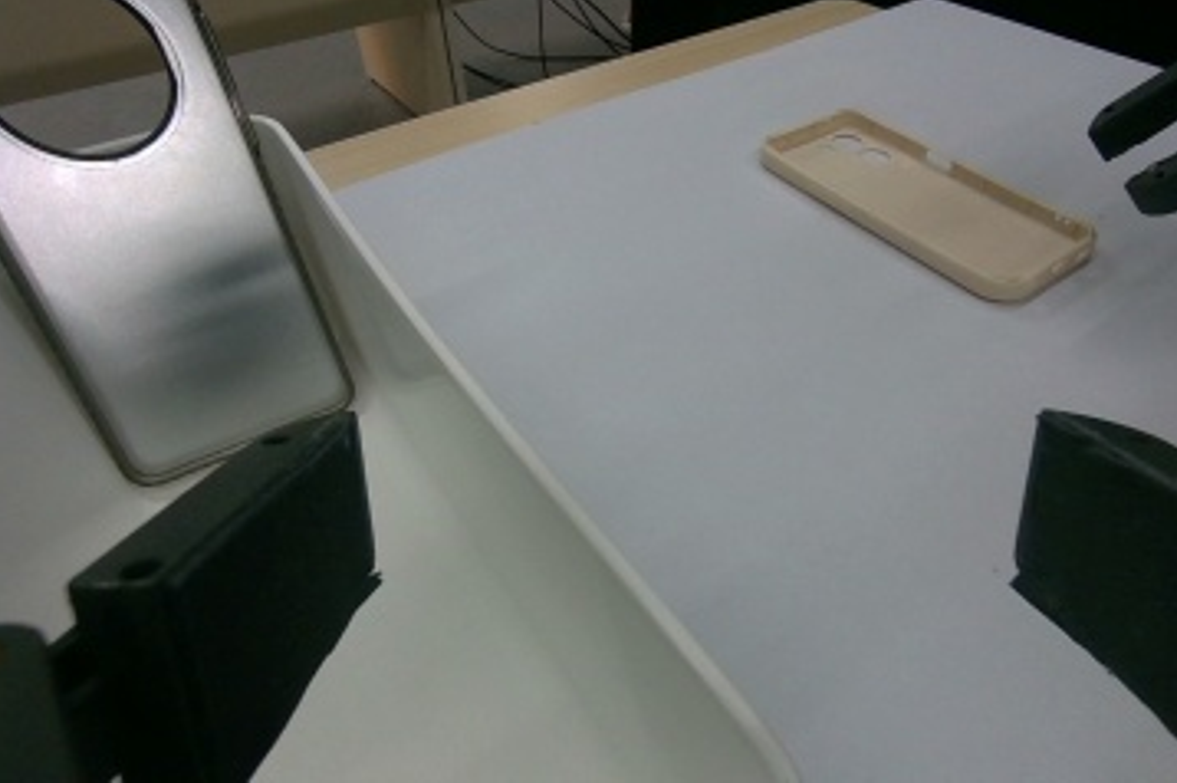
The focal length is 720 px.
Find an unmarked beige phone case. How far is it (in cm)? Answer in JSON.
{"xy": [958, 222], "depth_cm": 36.7}
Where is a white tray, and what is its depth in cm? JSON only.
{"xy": [514, 672], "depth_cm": 20.4}
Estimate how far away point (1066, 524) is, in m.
0.086
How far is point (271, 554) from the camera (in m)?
0.072
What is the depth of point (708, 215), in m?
0.372
